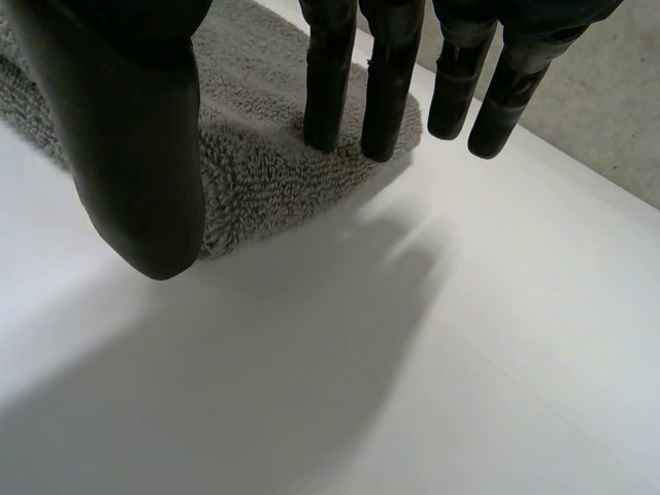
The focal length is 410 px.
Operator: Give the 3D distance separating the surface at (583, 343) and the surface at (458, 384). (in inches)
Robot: approx. 4.1 inches
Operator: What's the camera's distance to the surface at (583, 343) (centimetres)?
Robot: approx. 24.2 centimetres
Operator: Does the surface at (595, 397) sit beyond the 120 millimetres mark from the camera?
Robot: yes
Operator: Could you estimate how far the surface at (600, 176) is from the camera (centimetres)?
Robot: approx. 56.7 centimetres
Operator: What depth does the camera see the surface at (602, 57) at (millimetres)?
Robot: approx. 531 millimetres
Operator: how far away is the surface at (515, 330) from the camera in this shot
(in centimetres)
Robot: approx. 22.9 centimetres
